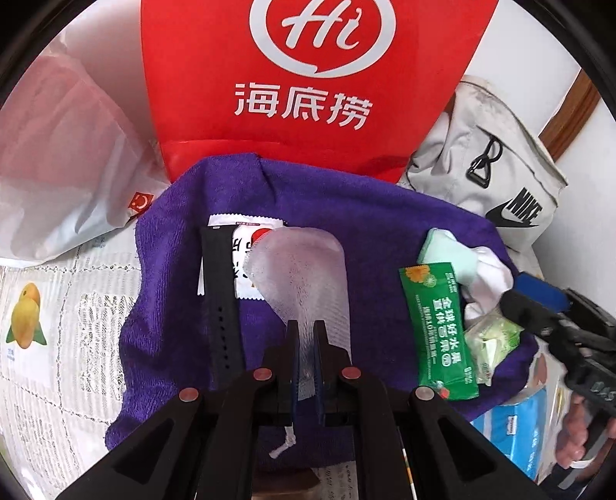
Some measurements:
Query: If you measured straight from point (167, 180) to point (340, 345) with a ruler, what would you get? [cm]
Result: The actual distance between point (167, 180) and point (340, 345) is close to 20.3 centimetres.
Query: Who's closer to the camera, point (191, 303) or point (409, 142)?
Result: Depth-wise, of point (191, 303) and point (409, 142), the nearer is point (191, 303).
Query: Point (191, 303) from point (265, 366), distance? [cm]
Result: Taking depth into account, point (191, 303) and point (265, 366) are 7.6 centimetres apart.
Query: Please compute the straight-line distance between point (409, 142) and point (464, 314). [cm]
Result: Measured in 3D, the distance from point (409, 142) to point (464, 314) is 16.1 centimetres.
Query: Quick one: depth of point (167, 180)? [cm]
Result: Judging by eye, point (167, 180) is 18.4 centimetres from the camera.
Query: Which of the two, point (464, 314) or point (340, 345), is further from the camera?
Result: Of point (464, 314) and point (340, 345), the more remote from the camera is point (464, 314).
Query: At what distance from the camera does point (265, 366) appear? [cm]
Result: The camera is separated from point (265, 366) by 8.7 centimetres.
